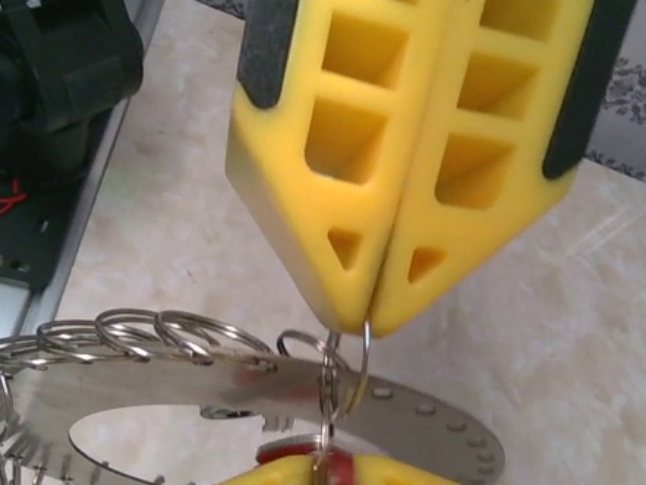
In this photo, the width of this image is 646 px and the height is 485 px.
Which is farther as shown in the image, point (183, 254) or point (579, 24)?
point (183, 254)

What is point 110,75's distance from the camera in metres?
0.330

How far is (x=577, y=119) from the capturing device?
81mm

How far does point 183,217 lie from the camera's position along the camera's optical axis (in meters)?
0.445

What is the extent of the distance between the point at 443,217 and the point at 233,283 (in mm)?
362

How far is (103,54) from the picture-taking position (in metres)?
0.325

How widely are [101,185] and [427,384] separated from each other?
0.293 meters

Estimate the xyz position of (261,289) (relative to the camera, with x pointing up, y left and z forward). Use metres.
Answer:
(-0.036, 0.047, 0.440)

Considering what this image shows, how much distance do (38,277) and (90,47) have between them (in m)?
0.149

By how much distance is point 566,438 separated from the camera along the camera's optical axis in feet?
1.584

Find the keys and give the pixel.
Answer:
(333,481)

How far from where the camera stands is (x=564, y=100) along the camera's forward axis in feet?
0.263

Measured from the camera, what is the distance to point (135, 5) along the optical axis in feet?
1.799

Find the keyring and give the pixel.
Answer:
[448,427]

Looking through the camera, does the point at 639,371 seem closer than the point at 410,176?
No

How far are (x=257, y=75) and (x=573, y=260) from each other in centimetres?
61.0

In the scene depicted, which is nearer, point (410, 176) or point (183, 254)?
point (410, 176)

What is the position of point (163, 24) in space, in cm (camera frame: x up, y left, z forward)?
(20.4, 15.0, 54.8)

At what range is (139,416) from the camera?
1.166ft
